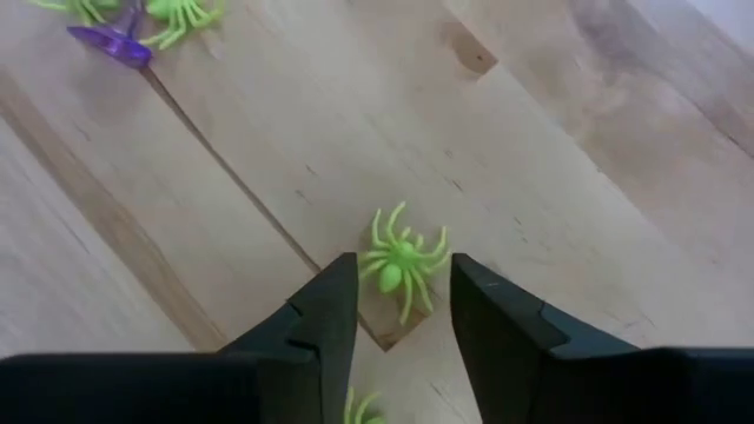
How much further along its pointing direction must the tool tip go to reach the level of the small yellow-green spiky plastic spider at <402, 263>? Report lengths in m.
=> Still 0.008 metres.
